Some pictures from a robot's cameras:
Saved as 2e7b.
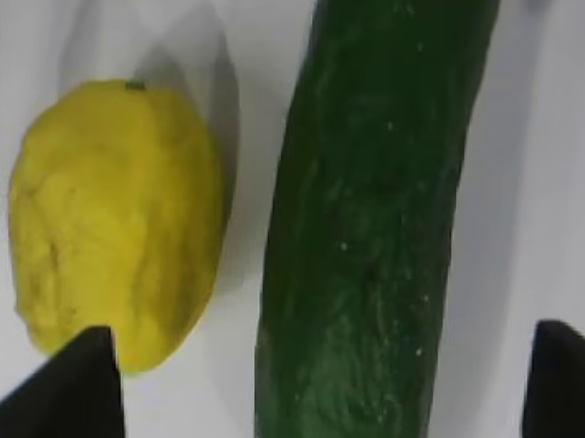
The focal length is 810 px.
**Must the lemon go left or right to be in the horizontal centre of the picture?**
Right.

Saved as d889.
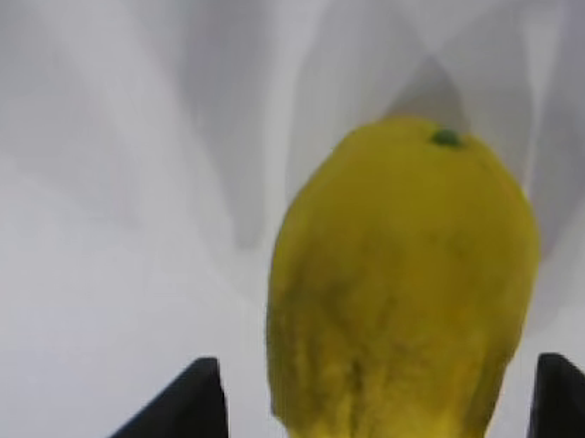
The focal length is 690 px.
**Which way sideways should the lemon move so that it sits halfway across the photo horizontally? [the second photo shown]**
Left.

